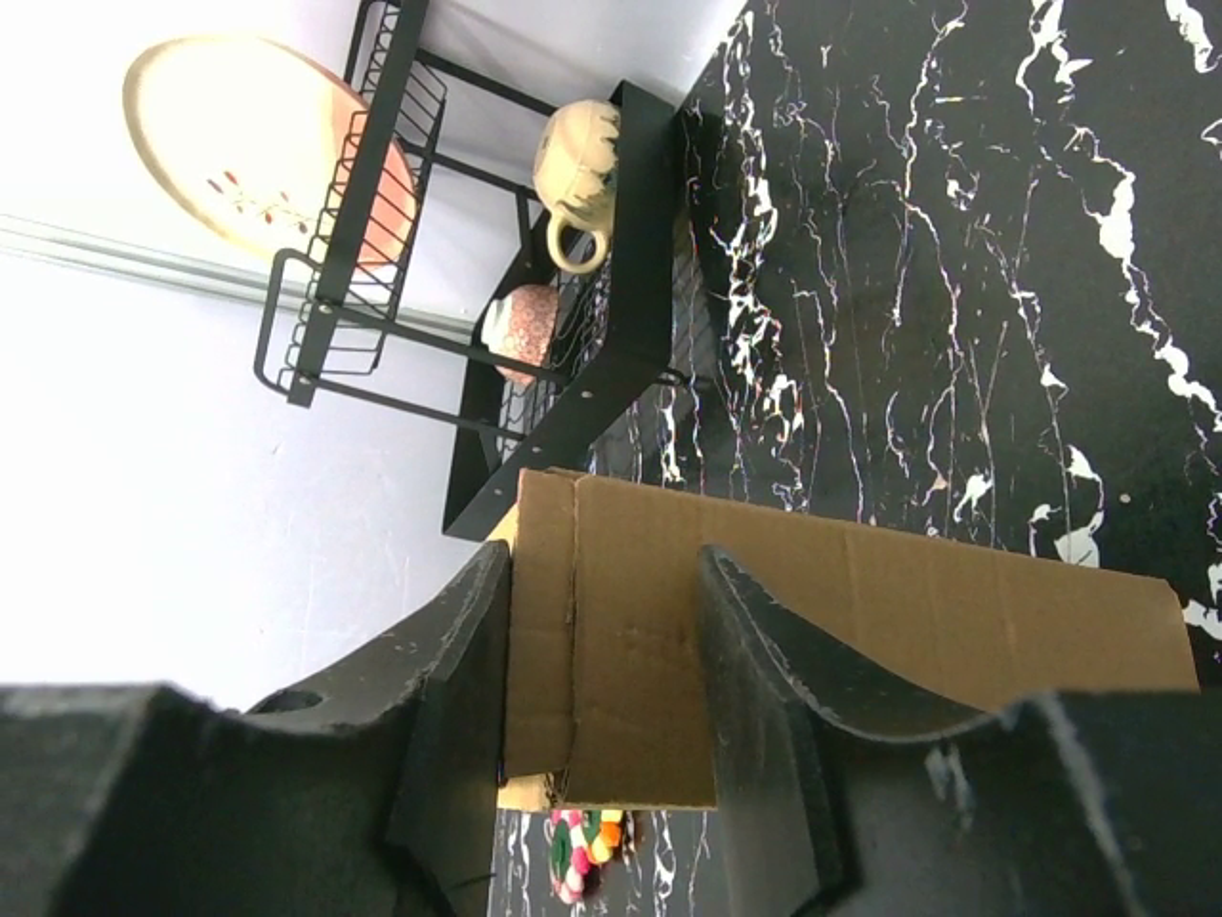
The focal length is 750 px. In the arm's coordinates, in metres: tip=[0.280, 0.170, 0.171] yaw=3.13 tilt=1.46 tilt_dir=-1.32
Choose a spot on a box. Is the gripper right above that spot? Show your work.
Box: pixel (982, 625)
Going straight down, the gripper lands at: (610, 564)
Gap right in the picture: about 0.010 m
Gap up in the picture: about -0.008 m
Picture right, in the arm's axes = (cos(yaw), sin(yaw)) = (cos(3.13), sin(3.13)) = (-1.000, 0.012)
Picture up, in the arm's axes = (-sin(yaw), cos(yaw)) = (-0.012, -1.000)
Move = gap right * picture right + gap up * picture up = 0.010 * (-1.000, 0.012) + (-0.008) * (-0.012, -1.000) = (-0.010, 0.008) m
Target = tip + move = (0.280, 0.170) + (-0.010, 0.008) = (0.270, 0.178) m
Length of the move = sqrt((-0.010)^2 + 0.008^2) = 0.013 m
Lined up (within 0.02 m)? 0.013 < 0.02, so yes
